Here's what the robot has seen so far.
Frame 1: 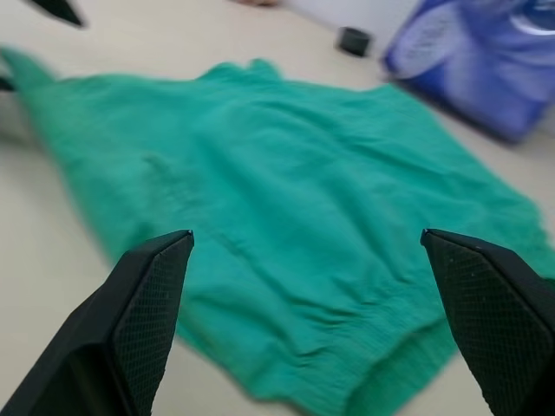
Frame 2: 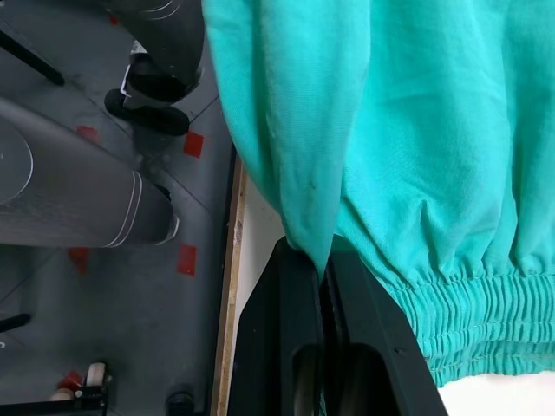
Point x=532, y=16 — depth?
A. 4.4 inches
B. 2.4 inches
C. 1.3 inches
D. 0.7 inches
A
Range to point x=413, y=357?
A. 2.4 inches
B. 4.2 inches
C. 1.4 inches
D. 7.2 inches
A
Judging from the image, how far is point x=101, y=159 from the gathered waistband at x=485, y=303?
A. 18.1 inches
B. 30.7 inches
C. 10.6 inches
C
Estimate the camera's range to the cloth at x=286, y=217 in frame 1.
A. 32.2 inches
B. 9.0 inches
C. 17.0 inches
B
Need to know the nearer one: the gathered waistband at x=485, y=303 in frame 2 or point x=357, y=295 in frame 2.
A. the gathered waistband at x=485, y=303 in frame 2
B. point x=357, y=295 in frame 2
B
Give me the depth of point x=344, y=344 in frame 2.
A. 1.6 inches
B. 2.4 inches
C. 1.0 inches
B
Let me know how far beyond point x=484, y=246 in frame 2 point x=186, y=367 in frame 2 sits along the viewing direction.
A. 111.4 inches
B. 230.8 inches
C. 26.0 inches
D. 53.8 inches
C
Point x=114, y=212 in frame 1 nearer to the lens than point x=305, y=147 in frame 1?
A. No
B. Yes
B
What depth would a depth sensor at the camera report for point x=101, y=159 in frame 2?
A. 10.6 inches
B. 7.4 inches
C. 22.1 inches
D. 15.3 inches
A
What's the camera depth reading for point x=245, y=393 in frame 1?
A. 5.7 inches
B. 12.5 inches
A
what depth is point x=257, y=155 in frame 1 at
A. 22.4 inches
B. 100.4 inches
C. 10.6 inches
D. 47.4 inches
C
